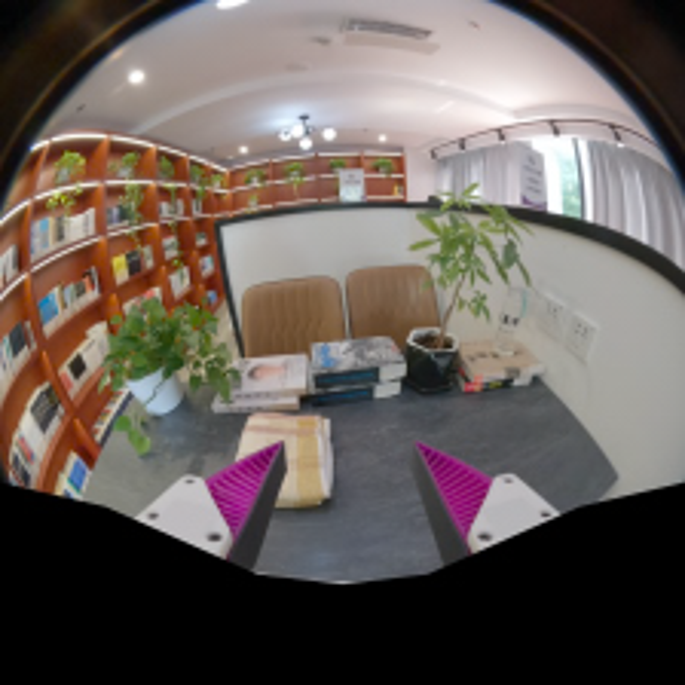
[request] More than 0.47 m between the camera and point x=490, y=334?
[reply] Yes.
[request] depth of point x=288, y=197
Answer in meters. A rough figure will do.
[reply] 4.18 m.
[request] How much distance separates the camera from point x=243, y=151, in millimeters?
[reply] 3246 mm.
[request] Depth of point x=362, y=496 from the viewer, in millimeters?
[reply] 384 mm.
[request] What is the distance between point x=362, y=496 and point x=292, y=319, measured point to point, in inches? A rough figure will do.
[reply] 31 in.
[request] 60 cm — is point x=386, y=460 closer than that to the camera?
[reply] Yes.
